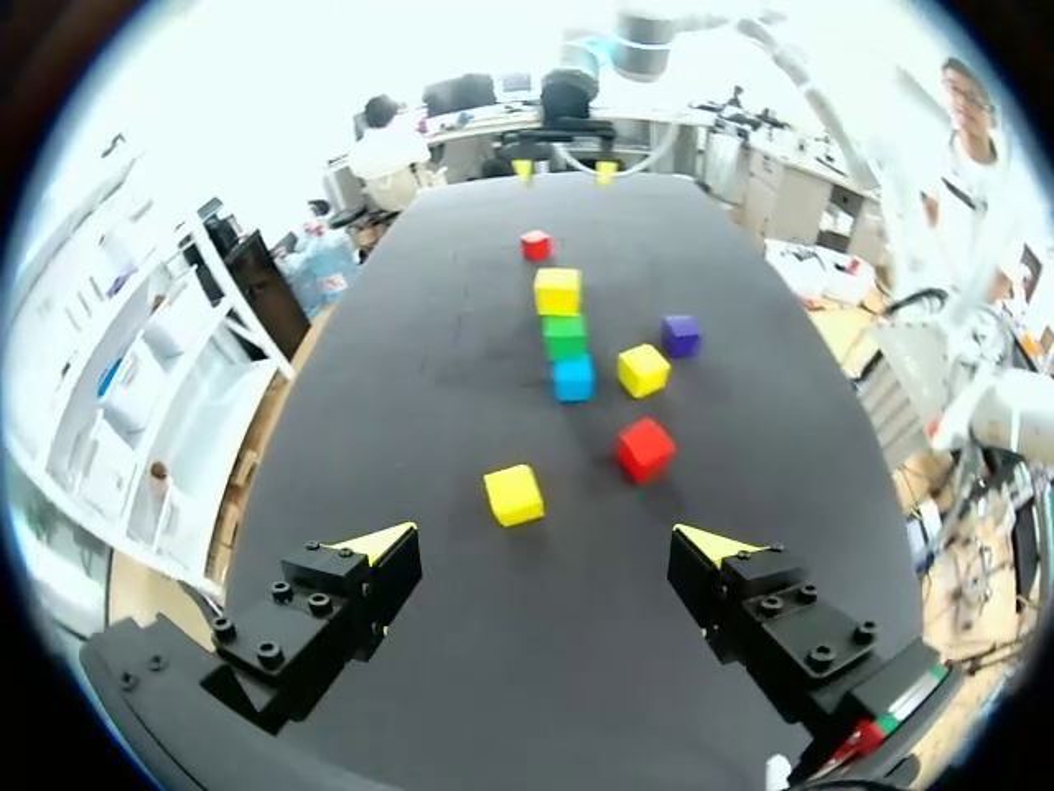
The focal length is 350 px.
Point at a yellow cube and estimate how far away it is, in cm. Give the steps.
Position in the image: (514, 496)
Opposite edges: (490, 503), (539, 489)
Apparent span = √((539 − 490)² + (503 − 489)²) = 51 px
Real span ≈ 3.4 cm
Depth = focal length × real span / apparent span = 350 × 3.4 / 51 = 23.3 cm
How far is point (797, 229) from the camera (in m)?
1.465
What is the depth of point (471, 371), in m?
0.337
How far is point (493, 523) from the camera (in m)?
0.244
